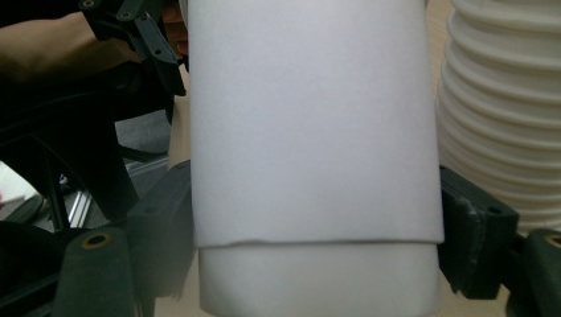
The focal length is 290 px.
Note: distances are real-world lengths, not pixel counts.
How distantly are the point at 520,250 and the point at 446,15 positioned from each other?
0.440 meters

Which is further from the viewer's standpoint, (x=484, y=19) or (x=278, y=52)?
(x=484, y=19)

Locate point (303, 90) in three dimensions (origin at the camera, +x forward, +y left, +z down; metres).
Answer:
(0.062, -0.005, -0.015)

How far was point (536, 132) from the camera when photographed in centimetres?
12.2

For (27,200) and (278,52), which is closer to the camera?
(278,52)

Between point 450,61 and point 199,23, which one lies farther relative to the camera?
point 450,61

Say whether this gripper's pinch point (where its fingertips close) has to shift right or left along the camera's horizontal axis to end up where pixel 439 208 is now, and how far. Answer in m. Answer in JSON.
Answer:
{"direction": "right", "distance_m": 0.030}

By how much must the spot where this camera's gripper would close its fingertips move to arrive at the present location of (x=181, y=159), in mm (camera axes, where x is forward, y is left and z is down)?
(184, 110, -5)

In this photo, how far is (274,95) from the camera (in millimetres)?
62

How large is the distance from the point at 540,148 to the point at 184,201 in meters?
0.148

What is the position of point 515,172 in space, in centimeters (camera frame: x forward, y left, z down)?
(13.8, -11.4, 0.7)

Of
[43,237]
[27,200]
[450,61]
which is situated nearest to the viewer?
[450,61]

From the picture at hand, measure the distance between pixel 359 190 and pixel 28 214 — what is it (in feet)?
4.450

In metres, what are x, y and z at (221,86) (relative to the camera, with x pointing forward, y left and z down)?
(0.067, 0.014, -0.017)

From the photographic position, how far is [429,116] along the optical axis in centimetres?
7.1

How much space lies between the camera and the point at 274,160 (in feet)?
0.200

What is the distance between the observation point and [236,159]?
63 millimetres

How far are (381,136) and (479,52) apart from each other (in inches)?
3.62

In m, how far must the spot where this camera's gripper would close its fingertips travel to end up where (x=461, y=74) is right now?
0.092

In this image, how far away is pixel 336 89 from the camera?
62 mm

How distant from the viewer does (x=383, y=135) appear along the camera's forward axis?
0.205 feet

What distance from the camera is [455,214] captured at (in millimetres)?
70

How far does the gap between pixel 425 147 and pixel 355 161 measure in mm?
20

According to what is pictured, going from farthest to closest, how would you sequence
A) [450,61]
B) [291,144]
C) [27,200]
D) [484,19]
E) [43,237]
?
[27,200] → [43,237] → [450,61] → [484,19] → [291,144]

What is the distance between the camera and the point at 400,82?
0.066 metres

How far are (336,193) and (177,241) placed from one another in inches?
1.49

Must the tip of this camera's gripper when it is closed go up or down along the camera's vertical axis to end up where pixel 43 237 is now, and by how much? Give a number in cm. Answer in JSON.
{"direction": "down", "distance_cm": 6.9}
